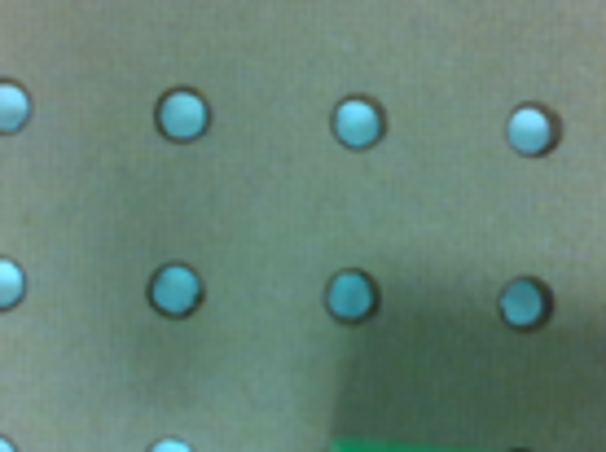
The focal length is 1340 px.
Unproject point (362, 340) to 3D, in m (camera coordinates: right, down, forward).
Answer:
(0.009, 0.017, 0.195)

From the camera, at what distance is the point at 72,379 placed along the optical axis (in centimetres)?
19.2

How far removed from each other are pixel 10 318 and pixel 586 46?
0.301 ft

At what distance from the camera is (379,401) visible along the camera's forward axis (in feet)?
0.639

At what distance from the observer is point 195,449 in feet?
0.632

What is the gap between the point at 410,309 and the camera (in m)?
0.195

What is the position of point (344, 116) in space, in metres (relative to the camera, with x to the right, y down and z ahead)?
(0.006, -0.016, 0.197)

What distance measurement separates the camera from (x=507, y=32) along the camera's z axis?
7.77 inches

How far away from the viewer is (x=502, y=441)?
19.6cm

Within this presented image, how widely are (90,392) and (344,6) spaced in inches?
2.62

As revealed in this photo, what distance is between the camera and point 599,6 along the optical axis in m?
0.198

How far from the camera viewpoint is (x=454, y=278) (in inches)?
7.71

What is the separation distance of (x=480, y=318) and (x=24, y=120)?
72 mm

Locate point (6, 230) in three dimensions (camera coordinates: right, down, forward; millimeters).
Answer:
(-42, 1, 192)

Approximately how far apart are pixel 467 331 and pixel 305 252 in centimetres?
2.6

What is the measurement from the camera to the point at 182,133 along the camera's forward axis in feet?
0.643

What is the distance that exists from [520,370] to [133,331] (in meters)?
0.056

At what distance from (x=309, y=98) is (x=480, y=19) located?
1.08 inches
